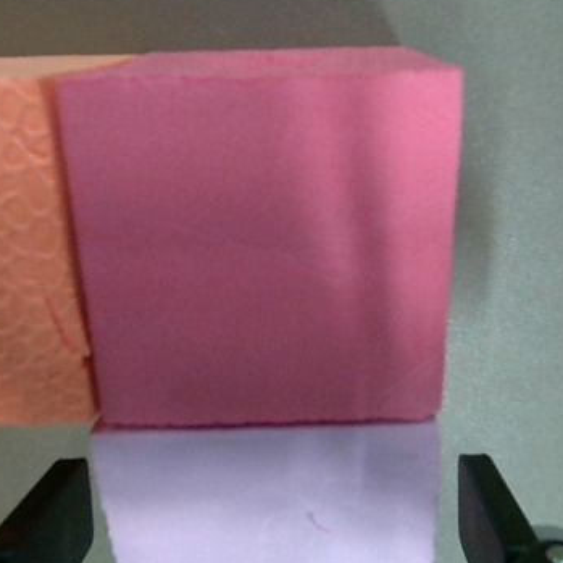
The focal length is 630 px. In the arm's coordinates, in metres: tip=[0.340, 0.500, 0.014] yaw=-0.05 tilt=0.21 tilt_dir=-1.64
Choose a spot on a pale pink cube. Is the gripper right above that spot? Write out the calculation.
Pale pink cube: at (263, 525)
Going straight down, the gripper lands at: (275, 463)
Gap right in the image ≈ 0.001 m
Gap up in the image ≈ 0.021 m (as if seen from straight overhead; perspective puts the point's pixel below the landing spot)
Image right, in the arm's axes = (cos(yaw), sin(yaw)) = (cos(-0.05), sin(-0.05)) = (0.999, -0.050)
Image up, in the arm's axes = (-sin(yaw), cos(yaw)) = (0.050, 0.999)
Move = gap right * image right + gap up * image up = 0.001 * (0.999, -0.050) + 0.021 * (0.050, 0.999) = (0.002, 0.021) m
Target = tip + move = (0.340, 0.500) + (0.002, 0.021) = (0.342, 0.521) m
Length of the move = sqrt(0.002^2 + 0.021^2) = 0.021 m
Lined up (within 0.02 m)? 0.021 >= 0.02, so no
